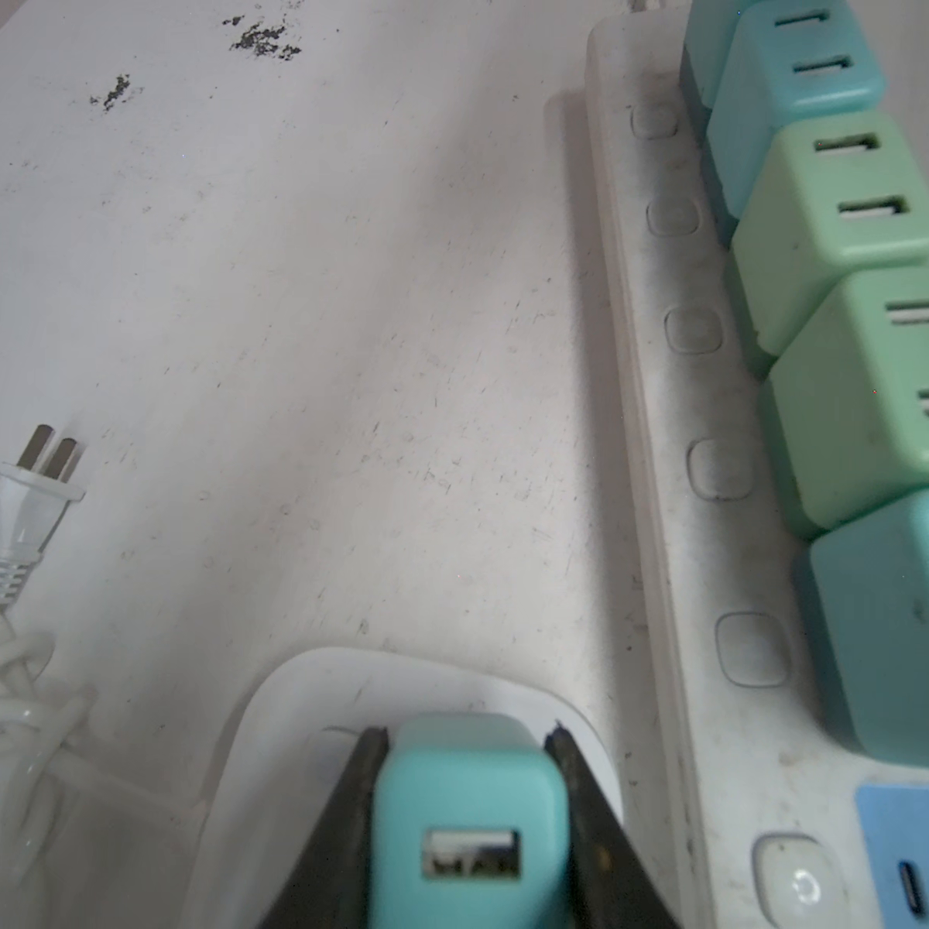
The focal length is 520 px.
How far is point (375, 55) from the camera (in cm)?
27.9
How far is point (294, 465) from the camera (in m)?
0.195
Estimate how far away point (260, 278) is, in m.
0.233
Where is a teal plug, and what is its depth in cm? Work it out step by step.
Position in the image: (470, 830)
Edges: (372, 821), (568, 821)
Size in pixels = 568 - 372 = 196 px
Physical size: about 2.5 cm
Distance = focal length * physical size / size in pixels = 520 * 2.5 / 196 = 6.6 cm
